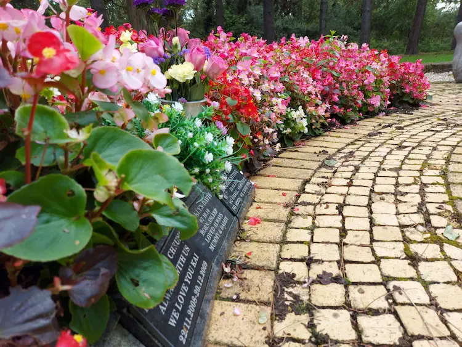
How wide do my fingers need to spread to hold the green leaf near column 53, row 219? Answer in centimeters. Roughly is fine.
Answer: 8
